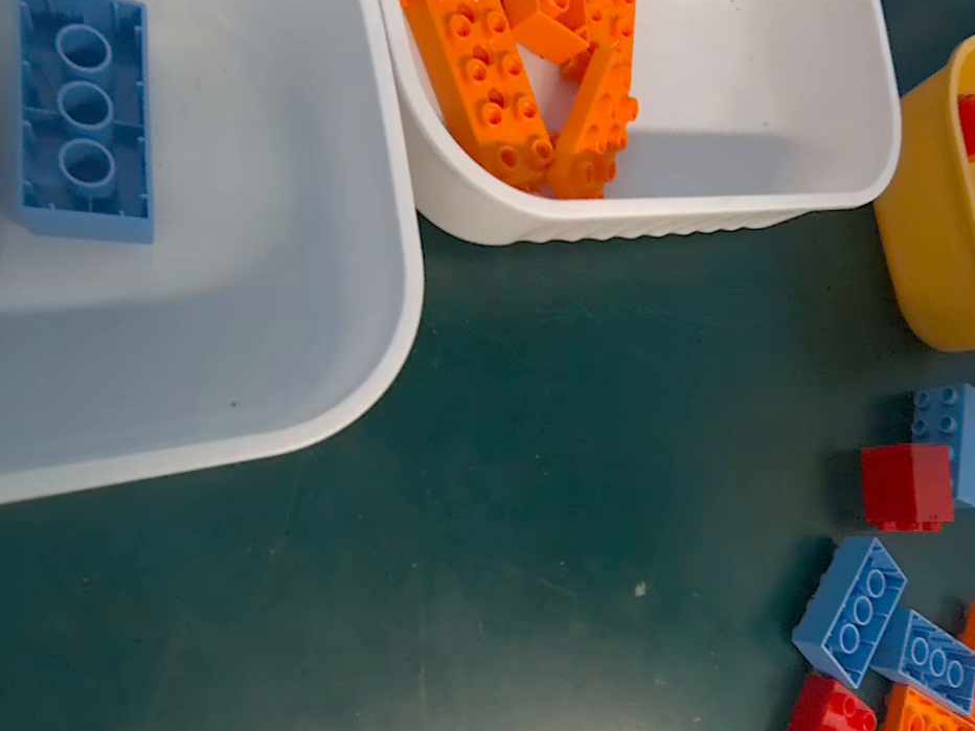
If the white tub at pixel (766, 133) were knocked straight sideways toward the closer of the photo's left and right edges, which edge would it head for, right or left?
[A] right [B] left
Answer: A
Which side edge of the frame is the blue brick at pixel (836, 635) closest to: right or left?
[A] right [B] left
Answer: A
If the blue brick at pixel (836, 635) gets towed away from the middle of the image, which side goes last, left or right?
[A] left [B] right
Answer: A
